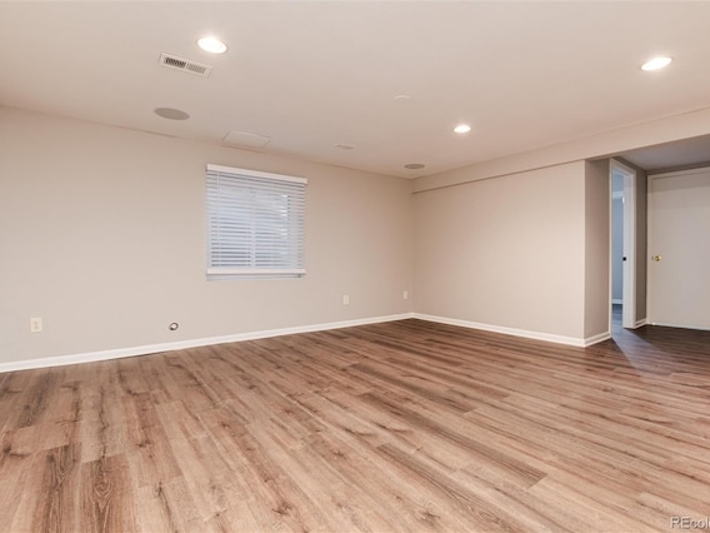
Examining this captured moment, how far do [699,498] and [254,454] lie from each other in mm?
1979

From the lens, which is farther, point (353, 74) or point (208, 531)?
point (353, 74)

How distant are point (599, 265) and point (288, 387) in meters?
3.95

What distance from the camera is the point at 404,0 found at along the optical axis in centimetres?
196

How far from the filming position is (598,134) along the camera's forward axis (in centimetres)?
402

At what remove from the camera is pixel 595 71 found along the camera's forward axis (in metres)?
2.71

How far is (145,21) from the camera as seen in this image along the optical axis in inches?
83.6

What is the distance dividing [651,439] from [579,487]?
0.78m

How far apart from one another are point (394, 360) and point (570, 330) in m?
2.24

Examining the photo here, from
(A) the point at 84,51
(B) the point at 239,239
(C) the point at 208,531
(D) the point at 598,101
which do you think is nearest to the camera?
(C) the point at 208,531

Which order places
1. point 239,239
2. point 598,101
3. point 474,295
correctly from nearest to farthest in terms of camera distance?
1. point 598,101
2. point 239,239
3. point 474,295

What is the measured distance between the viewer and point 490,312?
5223mm

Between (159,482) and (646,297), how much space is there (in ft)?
22.1

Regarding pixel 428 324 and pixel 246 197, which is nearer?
pixel 246 197

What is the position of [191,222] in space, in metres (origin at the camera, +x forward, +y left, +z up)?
(4.20, 1.84, 0.50)

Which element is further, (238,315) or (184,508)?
(238,315)

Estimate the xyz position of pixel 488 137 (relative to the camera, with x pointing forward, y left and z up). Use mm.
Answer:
(4117, -1452, 1413)

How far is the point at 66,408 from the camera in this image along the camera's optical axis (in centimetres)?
248

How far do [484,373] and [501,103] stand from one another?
2344 mm

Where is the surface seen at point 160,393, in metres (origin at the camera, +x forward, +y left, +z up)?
(2.78, 1.45, -0.94)

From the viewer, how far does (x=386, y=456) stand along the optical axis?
75.1 inches

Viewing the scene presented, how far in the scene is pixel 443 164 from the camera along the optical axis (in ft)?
17.4

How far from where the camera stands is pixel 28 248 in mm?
3360
